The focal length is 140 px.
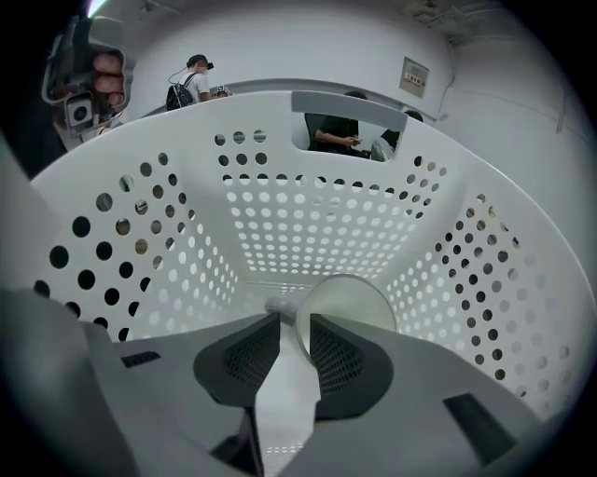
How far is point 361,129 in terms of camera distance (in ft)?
5.784

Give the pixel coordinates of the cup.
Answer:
(351, 303)
